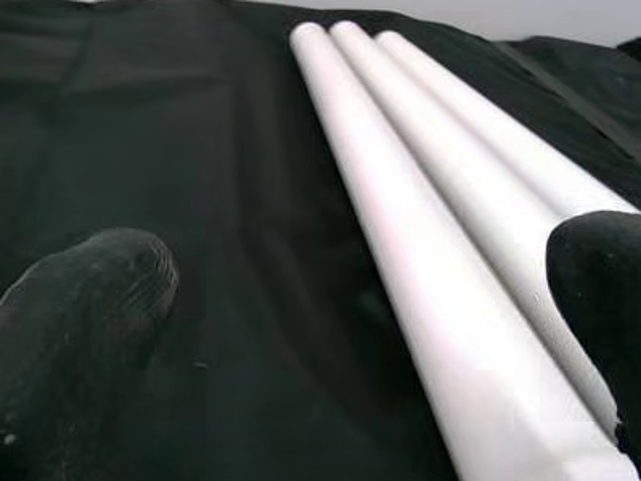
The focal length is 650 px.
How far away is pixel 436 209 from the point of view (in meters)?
0.24

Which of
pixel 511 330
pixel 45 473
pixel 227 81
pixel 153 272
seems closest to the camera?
pixel 45 473

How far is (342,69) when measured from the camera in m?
0.36

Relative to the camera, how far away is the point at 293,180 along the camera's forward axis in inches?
11.66

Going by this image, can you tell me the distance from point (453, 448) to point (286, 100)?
0.24 metres

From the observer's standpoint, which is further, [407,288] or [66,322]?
[407,288]

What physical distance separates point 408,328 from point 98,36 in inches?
12.02

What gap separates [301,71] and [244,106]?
0.07m

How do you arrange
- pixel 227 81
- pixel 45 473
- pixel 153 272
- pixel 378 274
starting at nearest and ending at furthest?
pixel 45 473 → pixel 153 272 → pixel 378 274 → pixel 227 81

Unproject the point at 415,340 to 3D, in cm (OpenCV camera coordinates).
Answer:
(2.8, 2.9, 19.8)

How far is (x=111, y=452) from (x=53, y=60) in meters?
0.34

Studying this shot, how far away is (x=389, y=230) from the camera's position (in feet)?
0.77

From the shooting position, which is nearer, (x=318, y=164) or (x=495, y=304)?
(x=495, y=304)

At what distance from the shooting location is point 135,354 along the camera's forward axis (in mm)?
88

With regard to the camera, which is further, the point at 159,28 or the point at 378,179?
the point at 159,28

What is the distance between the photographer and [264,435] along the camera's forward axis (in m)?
0.18

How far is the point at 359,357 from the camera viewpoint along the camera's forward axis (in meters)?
0.21

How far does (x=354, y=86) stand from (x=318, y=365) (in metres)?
0.18

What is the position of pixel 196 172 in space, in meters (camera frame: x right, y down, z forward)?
(-0.055, -0.031, 0.291)

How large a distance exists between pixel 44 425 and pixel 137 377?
0.03m

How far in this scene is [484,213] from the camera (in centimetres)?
24.6

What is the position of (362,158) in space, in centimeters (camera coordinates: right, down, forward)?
(1.8, -3.5, 27.5)

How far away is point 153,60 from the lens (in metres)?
0.39
